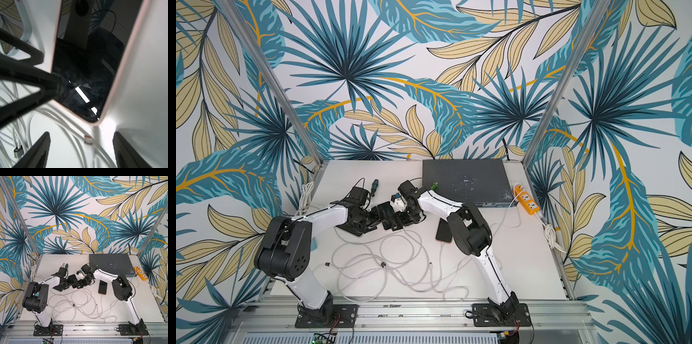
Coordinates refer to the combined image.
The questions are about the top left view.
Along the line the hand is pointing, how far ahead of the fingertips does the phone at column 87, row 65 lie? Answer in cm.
3.3 cm
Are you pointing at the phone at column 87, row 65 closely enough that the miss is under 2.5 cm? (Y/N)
N
